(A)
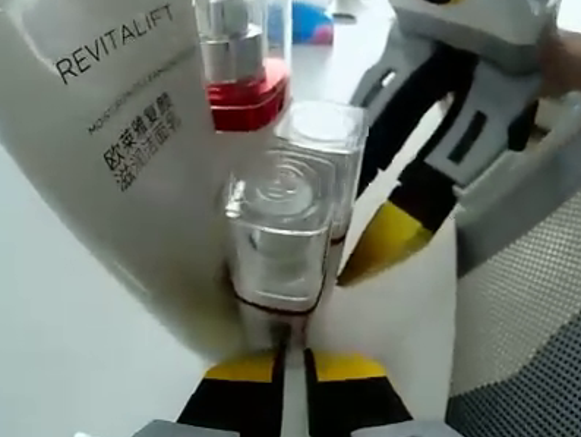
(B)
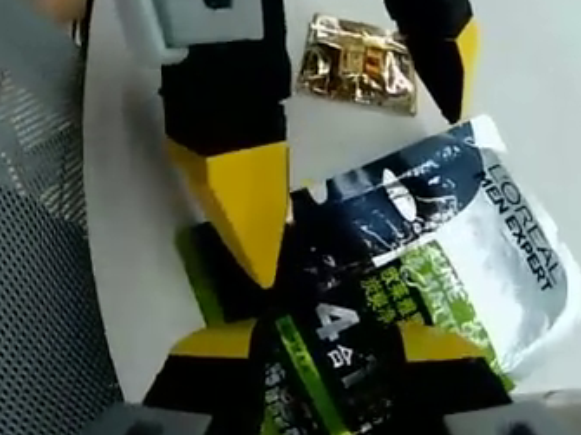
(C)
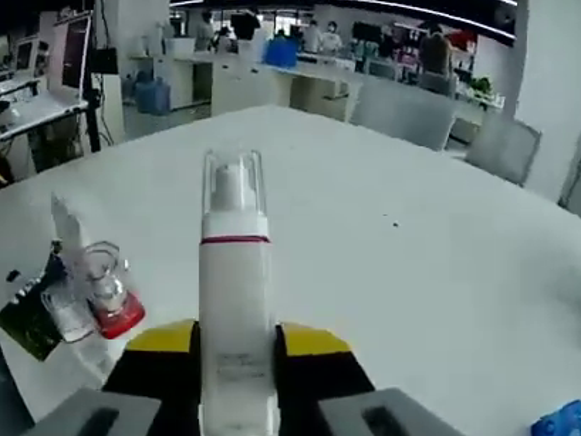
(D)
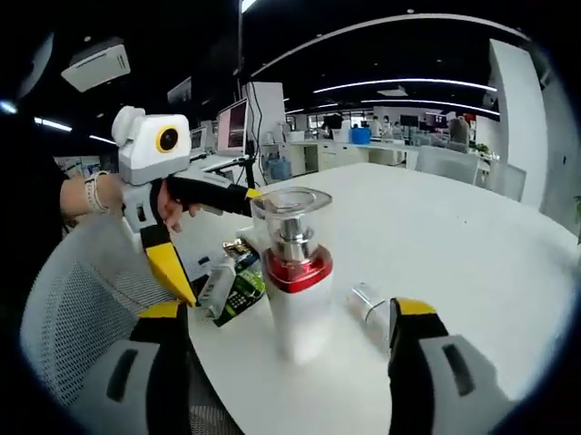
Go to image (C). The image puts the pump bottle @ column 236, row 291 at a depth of 104 millimetres.
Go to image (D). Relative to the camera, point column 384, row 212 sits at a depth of 445 millimetres.
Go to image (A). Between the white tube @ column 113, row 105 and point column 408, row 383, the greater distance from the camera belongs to point column 408, row 383.
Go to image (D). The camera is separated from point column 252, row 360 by 156 millimetres.
